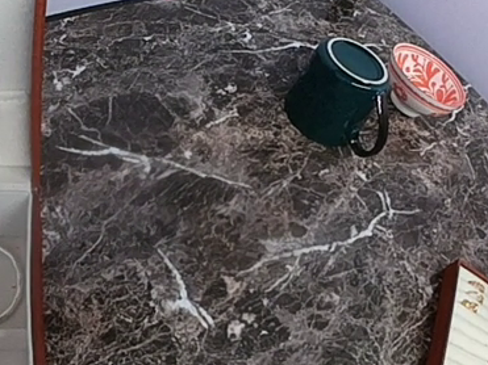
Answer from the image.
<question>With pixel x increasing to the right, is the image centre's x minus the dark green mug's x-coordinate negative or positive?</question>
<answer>negative</answer>
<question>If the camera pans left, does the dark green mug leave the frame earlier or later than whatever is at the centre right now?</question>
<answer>earlier</answer>
